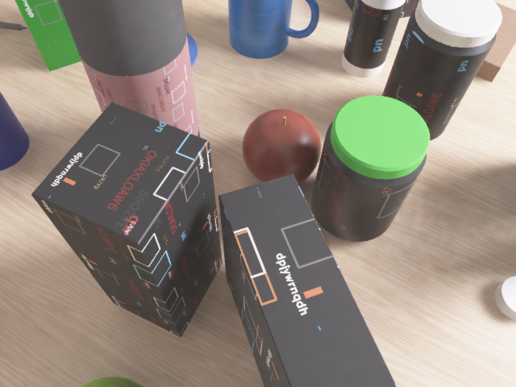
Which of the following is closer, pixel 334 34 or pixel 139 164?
pixel 139 164

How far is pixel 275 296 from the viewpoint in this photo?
0.883 feet

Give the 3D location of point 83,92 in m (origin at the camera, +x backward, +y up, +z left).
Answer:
(-0.551, 0.121, 0.209)

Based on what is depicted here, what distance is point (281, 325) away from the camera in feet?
0.85

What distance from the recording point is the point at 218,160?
0.50 m

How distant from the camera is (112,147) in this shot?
27.4 cm

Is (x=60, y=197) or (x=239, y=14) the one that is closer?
(x=60, y=197)

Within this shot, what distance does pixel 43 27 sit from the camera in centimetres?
51.9

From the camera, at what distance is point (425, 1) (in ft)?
1.37

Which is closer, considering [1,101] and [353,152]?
[353,152]

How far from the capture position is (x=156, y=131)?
0.28 metres

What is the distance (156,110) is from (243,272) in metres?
0.17

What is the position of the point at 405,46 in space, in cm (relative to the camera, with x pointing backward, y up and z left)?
(-44.4, 14.2, -14.2)

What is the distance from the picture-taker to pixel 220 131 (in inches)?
20.62

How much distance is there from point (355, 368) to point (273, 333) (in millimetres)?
48

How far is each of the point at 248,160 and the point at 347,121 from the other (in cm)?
11.4

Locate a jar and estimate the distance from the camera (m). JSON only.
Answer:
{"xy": [442, 56], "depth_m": 0.414}

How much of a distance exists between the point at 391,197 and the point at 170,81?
0.673 feet
